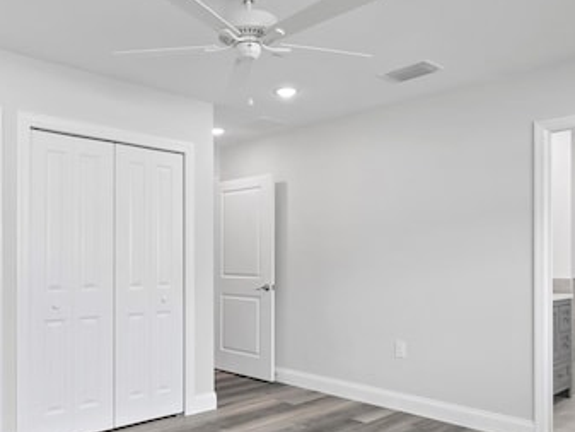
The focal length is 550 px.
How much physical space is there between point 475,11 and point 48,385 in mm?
3344

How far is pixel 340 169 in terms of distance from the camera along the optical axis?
16.8 feet

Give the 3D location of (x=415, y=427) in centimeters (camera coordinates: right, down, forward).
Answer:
(93, 156, 402)

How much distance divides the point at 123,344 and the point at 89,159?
133cm

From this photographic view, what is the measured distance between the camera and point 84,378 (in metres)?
3.59

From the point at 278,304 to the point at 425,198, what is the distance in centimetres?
188

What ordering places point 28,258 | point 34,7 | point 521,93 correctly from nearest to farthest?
1. point 34,7
2. point 28,258
3. point 521,93

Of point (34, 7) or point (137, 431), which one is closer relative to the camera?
point (34, 7)

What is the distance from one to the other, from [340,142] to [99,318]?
8.78 ft

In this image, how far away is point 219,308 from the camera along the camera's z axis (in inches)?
231

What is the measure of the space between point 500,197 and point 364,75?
4.27 ft

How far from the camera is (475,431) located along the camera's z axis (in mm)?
4000

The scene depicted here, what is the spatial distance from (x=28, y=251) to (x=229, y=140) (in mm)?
3142

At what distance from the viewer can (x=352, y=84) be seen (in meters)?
4.22

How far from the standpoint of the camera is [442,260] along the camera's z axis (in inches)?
172

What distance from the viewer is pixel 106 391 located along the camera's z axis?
3.71 meters

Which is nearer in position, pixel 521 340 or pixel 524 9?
pixel 524 9

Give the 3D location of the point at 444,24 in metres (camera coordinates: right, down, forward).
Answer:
(0.85, -1.04, 3.22)

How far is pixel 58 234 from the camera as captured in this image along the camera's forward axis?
352 cm

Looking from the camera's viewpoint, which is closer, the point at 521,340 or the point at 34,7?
the point at 34,7

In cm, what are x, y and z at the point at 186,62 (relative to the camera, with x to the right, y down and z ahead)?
(-67, -99, 363)

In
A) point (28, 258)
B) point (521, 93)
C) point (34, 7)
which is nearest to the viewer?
point (34, 7)

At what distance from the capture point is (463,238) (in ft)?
14.0
